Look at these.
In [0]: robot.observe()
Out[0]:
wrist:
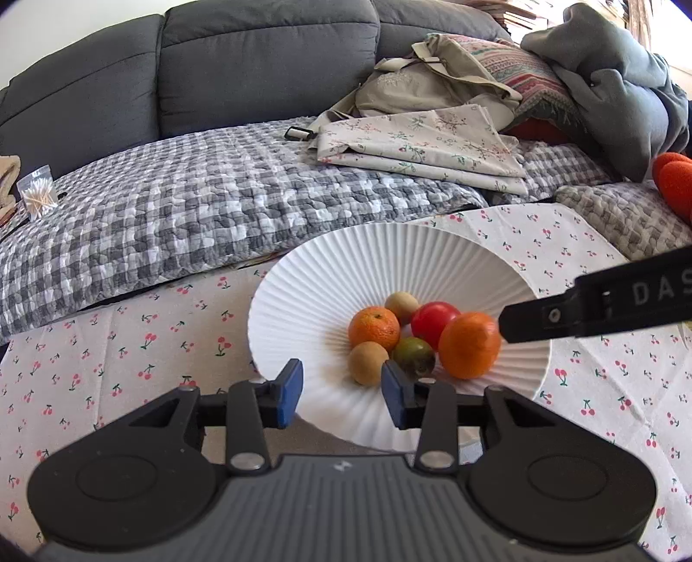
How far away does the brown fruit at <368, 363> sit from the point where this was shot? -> The distance from the camera to the brown fruit at <368, 363> is 0.193 metres.
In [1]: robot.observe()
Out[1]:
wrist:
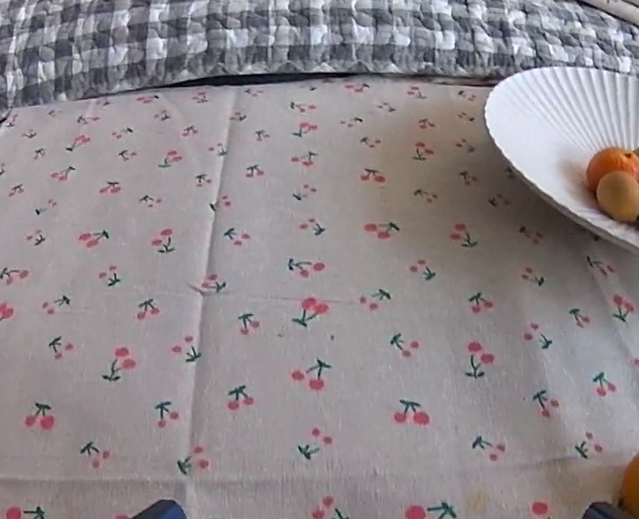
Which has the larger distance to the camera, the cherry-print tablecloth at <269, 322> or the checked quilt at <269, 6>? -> Comparing the checked quilt at <269, 6> and the cherry-print tablecloth at <269, 322>, the more distant object is the checked quilt.
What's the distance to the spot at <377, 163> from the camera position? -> Looking through the camera, the spot at <377, 163> is about 0.356 metres away.
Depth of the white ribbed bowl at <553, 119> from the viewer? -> The z-distance from the camera to the white ribbed bowl at <553, 119> is 0.362 metres.
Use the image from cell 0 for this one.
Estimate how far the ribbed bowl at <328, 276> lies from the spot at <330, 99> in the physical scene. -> The distance separating the spot at <330, 99> and the ribbed bowl at <328, 276> is roughly 0.610 metres.
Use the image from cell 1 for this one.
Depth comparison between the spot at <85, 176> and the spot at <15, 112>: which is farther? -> Checking the spot at <85, 176> against the spot at <15, 112>, the farther from the camera turns out to be the spot at <15, 112>.
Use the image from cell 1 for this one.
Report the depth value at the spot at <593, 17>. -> The camera sees the spot at <593, 17> at a depth of 0.461 metres.
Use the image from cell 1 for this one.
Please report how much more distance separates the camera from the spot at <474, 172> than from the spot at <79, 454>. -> The distance from the camera to the spot at <474, 172> exceeds that to the spot at <79, 454> by 0.136 metres.
